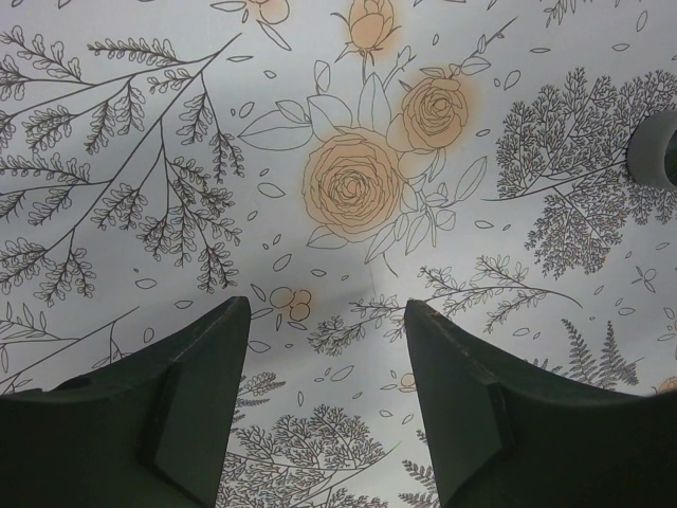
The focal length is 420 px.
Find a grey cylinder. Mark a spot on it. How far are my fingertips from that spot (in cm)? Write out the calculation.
Where the fingertips would meet: pixel (326, 308), depth ≈ 14.9 cm
Grey cylinder: pixel (652, 150), depth ≈ 16.9 cm
Ahead = object depth - fingertip depth = 16.9 - 14.9 = 2.0 cm
Right of the fingertips ≈ 13.4 cm
Down from the fingertips ≈ -6.2 cm
Total distance = √(ahead² + right² + down²) = √(2.0² + 13.4² + (-6.2)²) = 14.9 cm
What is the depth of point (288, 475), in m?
0.19
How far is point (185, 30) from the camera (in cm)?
13.0
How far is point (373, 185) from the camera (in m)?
0.16
